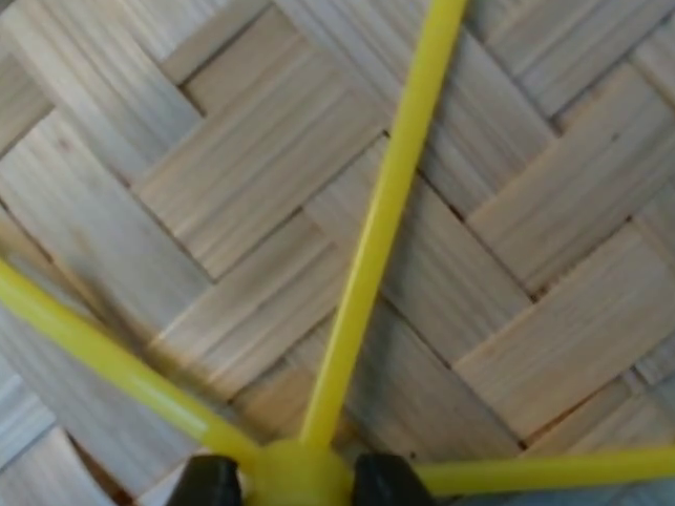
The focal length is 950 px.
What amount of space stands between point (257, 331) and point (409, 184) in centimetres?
2.6

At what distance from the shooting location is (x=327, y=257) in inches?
4.54

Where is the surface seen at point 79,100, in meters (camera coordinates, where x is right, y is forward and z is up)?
(-0.032, 0.115, 0.019)

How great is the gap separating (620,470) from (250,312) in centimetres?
4.9

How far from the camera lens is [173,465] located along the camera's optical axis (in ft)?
0.397

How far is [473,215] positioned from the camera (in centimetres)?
11.6

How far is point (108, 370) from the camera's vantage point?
116mm

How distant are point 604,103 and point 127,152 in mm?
57

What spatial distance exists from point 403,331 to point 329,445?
0.017 metres

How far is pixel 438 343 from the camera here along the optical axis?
0.389 feet

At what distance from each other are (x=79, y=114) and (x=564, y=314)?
63 millimetres

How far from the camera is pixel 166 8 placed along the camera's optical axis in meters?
0.115

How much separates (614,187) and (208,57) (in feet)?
0.166

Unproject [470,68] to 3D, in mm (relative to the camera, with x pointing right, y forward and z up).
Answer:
(15, 113, 21)

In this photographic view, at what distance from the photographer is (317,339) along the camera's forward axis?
116 mm

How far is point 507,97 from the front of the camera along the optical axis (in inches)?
4.47

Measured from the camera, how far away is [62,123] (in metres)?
0.116

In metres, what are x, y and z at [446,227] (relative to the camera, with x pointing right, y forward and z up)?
(0.013, 0.116, 0.003)
